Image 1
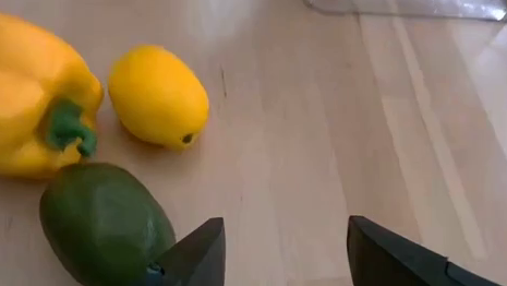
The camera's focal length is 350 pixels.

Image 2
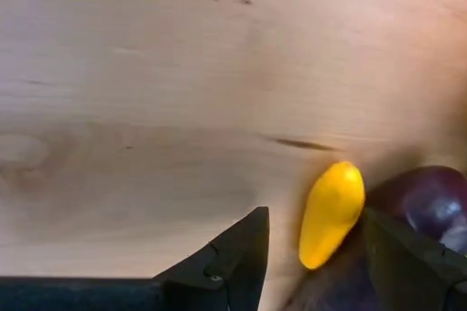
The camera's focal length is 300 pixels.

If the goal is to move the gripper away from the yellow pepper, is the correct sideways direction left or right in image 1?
Right
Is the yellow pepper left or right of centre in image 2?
Right
